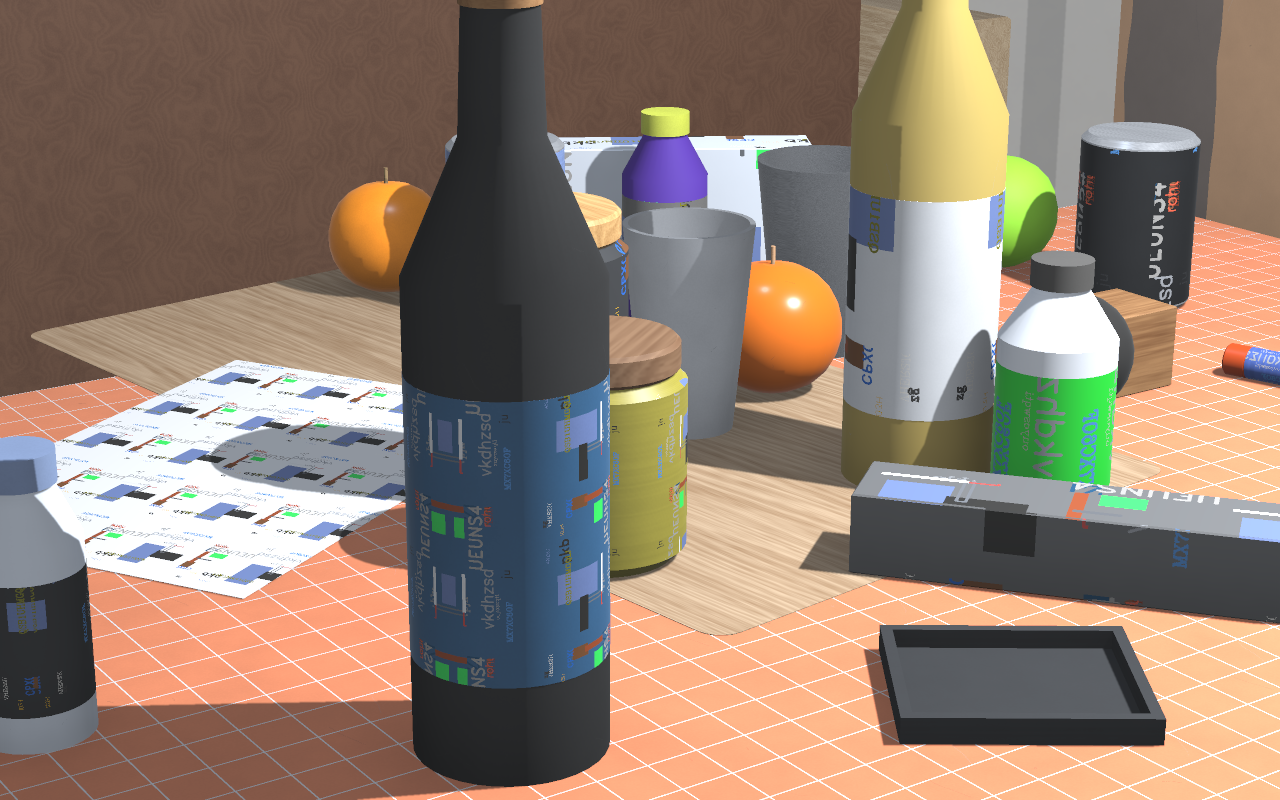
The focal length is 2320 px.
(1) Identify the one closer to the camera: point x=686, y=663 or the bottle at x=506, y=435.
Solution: The bottle at x=506, y=435
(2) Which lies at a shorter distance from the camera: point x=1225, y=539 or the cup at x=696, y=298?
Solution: Point x=1225, y=539
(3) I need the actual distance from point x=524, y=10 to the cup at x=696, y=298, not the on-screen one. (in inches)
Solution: 16.5 inches
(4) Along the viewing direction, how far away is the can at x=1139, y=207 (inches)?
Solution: 56.8 inches
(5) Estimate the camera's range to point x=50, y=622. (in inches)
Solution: 34.3 inches
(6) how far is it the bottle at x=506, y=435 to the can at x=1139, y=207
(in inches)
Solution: 28.9 inches
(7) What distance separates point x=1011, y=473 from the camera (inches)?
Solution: 43.8 inches
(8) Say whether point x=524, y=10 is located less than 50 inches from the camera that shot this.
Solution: Yes
